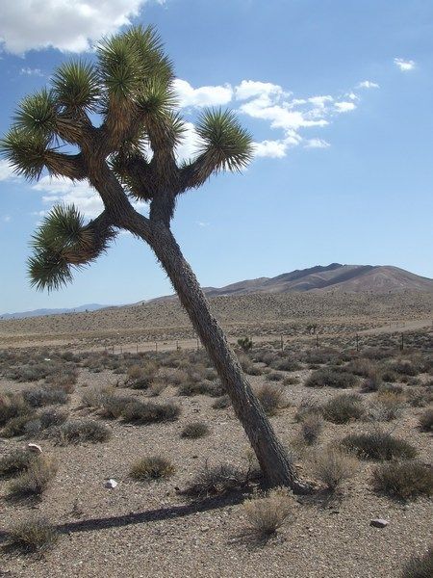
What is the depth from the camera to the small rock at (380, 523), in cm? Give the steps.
Edge pixels: (370, 522), (388, 524)
Actual size across the line of sight ≈ 21.5 cm
Apparent size = √((388 − 370)² + (524 − 522)²) = 18 px
Focal length ≈ 530 px
Distance from the camera = focal length × actual size ÷ apparent size = 530 × 21.5 ÷ 18 = 633.1 cm
